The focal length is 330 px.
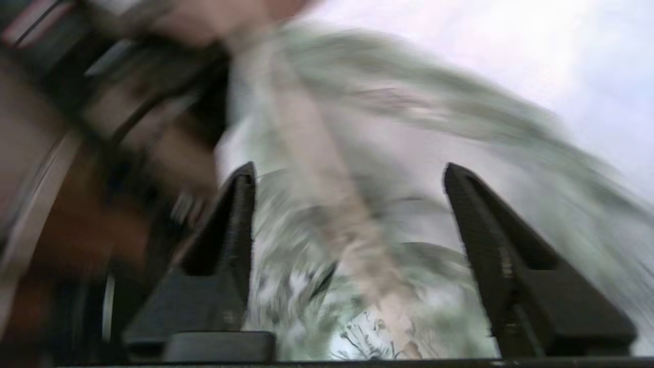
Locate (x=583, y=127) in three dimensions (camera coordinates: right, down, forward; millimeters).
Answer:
(226, -52, 288)

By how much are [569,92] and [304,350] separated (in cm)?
37.1

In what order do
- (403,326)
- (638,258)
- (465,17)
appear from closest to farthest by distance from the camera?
1. (638,258)
2. (403,326)
3. (465,17)

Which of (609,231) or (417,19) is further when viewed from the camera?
(417,19)

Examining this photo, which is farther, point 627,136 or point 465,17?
point 465,17

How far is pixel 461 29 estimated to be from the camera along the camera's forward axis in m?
0.430

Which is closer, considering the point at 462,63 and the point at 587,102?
the point at 587,102

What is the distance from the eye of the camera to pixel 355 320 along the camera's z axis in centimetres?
33.7

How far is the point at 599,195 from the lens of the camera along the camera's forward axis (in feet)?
0.835

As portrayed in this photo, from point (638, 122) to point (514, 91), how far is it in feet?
0.358

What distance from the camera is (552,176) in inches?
11.15

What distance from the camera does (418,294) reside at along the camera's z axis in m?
0.315

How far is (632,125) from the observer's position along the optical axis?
26.6cm

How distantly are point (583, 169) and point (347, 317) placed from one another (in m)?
0.254

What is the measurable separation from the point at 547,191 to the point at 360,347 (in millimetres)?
226

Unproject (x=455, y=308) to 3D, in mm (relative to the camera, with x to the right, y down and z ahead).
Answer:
(114, 110, 293)

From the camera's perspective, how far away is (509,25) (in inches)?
15.16

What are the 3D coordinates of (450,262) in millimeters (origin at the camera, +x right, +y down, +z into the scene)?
(116, 73, 311)

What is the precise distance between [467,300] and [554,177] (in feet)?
0.430

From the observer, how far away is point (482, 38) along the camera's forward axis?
1.319 feet

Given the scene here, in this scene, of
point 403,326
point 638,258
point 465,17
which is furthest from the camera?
point 465,17

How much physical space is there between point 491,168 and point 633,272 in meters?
0.134

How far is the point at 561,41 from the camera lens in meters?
0.336
